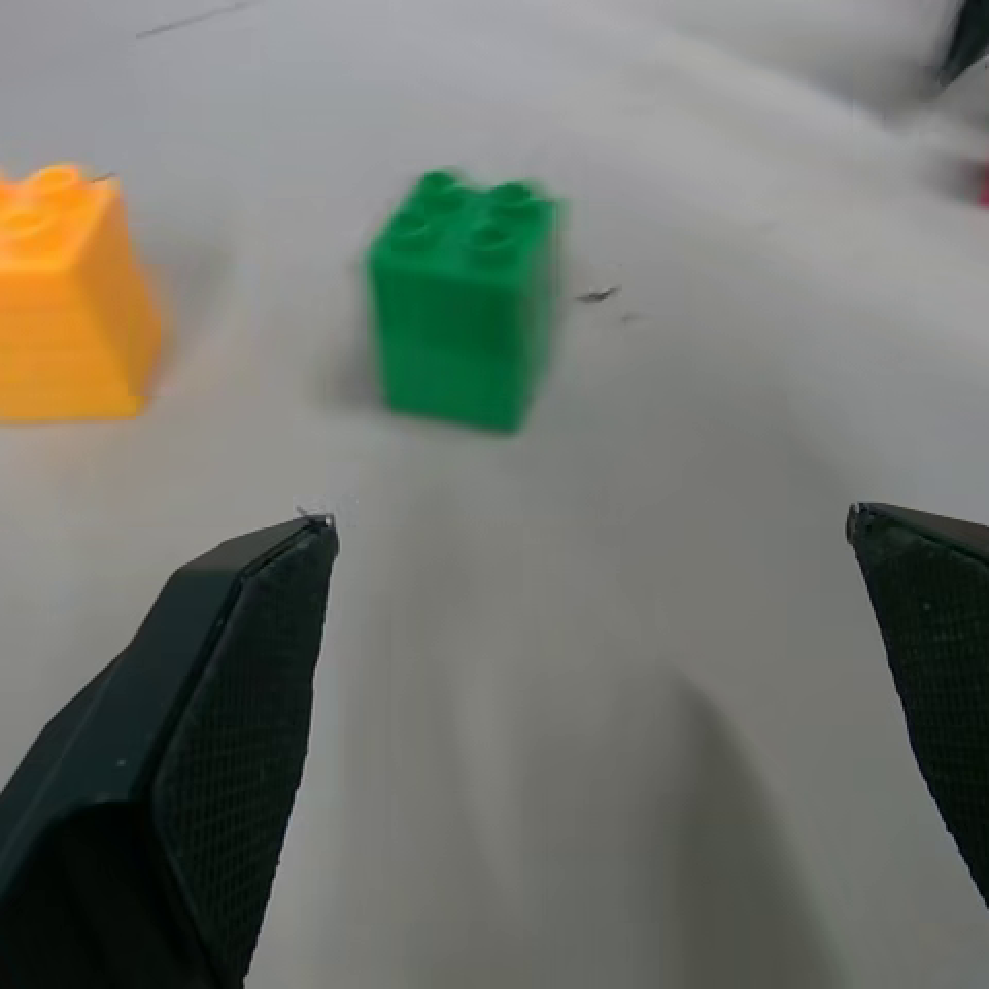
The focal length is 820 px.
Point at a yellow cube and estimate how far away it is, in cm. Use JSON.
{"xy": [31, 289], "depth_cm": 14.3}
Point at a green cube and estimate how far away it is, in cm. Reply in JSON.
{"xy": [464, 297], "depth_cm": 14.3}
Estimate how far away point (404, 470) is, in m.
0.161
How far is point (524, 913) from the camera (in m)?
0.107
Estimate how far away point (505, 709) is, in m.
0.127
